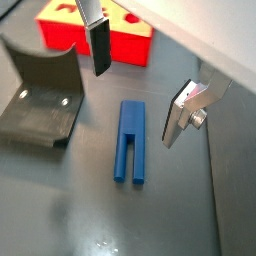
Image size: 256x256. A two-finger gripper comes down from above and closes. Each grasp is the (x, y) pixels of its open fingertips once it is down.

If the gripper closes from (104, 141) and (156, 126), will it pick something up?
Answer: Yes

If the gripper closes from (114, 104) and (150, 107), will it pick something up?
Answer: No

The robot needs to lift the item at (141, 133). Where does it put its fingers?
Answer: [[110, 138], [151, 142]]

